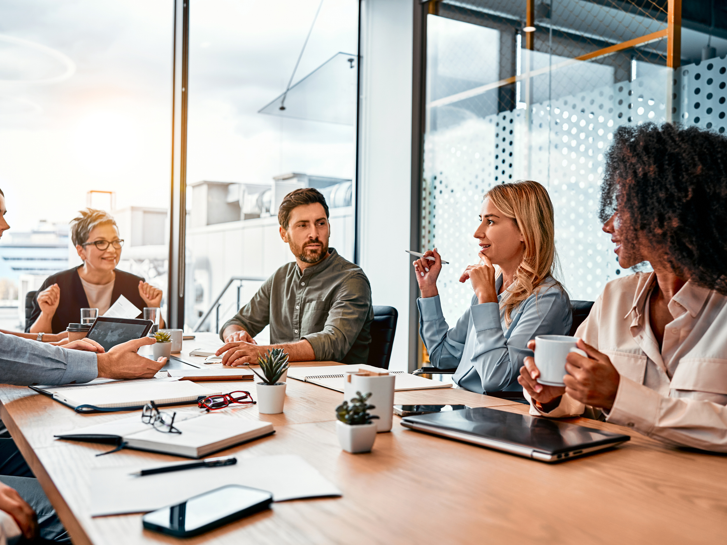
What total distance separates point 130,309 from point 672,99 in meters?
2.75

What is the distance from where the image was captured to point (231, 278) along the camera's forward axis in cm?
439

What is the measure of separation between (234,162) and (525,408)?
3311 millimetres

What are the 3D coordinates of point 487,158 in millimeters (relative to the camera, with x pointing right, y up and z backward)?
(817, 753, -3951)

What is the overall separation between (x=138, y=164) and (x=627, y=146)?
3.34 meters

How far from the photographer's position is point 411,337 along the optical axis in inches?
177

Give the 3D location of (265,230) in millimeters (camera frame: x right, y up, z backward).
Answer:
(-738, 314, -4484)

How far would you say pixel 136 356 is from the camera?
5.35 ft

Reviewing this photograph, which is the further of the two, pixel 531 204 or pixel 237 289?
pixel 237 289

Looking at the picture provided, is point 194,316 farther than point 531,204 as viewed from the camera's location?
Yes

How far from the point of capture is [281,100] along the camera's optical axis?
14.9 feet

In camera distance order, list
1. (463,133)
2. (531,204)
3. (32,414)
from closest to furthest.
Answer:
(32,414) < (531,204) < (463,133)

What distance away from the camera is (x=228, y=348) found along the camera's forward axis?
1938 mm

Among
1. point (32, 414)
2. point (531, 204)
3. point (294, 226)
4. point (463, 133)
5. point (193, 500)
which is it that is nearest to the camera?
point (193, 500)

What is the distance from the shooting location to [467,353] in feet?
6.78

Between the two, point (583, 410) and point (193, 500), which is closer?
point (193, 500)

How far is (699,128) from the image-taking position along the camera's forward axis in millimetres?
1230

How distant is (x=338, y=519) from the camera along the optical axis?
0.72 m

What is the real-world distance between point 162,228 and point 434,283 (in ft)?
7.78

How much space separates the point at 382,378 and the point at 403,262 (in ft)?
11.1

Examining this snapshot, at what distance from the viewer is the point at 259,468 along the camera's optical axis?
877 millimetres

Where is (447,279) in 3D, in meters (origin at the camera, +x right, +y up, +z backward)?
(0.60, -0.05, -4.27)

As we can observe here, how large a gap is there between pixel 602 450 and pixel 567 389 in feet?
0.38
